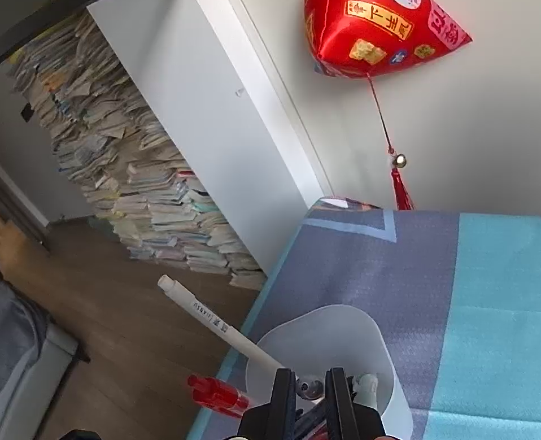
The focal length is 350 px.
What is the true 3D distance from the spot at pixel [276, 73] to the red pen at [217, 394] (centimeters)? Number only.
50.9
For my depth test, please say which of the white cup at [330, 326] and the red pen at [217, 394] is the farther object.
white cup
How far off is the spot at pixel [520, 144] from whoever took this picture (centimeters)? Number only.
39.3
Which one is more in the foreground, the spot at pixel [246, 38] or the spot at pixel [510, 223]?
spot at pixel [510, 223]
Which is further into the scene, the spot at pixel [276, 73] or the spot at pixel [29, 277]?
spot at pixel [29, 277]
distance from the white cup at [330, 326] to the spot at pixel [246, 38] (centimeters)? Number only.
47.7
